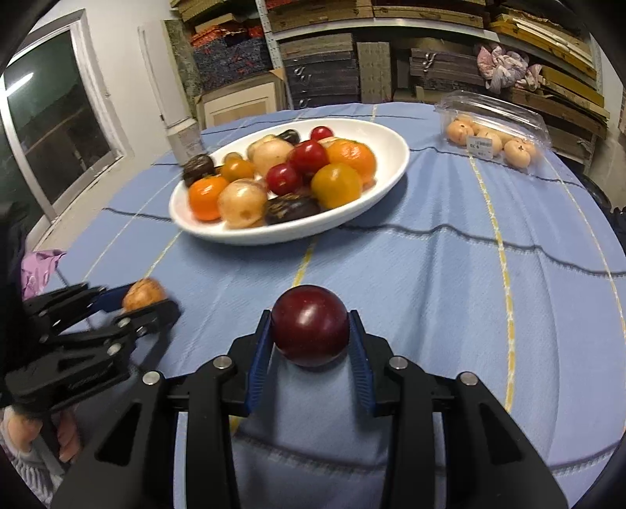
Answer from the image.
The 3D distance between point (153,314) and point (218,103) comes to 149 cm.
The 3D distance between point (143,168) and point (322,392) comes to 152 cm.
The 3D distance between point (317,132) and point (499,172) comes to 24 cm.
